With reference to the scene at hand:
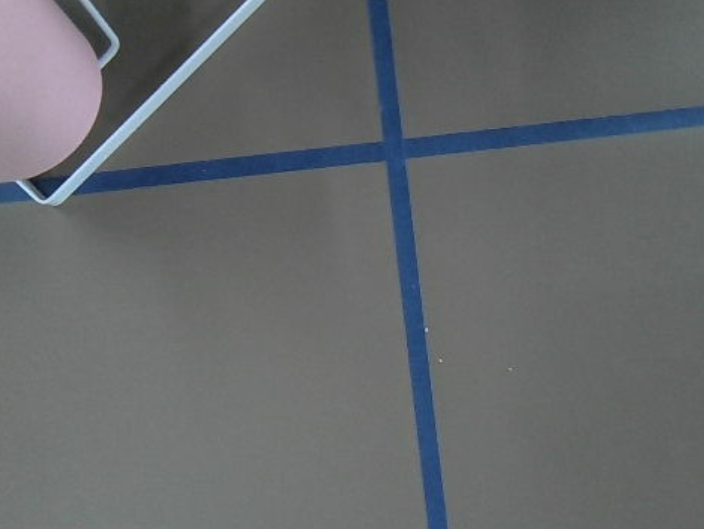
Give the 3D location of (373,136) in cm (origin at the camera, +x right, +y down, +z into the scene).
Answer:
(1.0, -6.3, 34.7)

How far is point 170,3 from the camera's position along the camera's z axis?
345 mm

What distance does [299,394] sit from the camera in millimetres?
346

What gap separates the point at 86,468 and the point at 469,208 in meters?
0.230

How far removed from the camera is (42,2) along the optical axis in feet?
0.819

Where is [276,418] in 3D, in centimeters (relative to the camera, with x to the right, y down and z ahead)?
(-3.7, 7.7, 34.6)

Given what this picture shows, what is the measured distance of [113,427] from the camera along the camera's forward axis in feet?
1.131

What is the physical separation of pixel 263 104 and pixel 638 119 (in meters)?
0.186

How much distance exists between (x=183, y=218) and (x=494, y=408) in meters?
0.181

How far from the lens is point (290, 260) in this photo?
0.346 m

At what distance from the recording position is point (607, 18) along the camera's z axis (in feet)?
1.144

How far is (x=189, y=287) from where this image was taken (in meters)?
0.345

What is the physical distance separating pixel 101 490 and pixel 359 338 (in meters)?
0.149

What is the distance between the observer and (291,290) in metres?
0.346

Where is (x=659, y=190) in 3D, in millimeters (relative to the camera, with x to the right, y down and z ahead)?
(153, -37, 349)

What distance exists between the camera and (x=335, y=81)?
0.346m

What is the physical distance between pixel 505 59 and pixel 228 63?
0.136 metres

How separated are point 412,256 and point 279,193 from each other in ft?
0.238
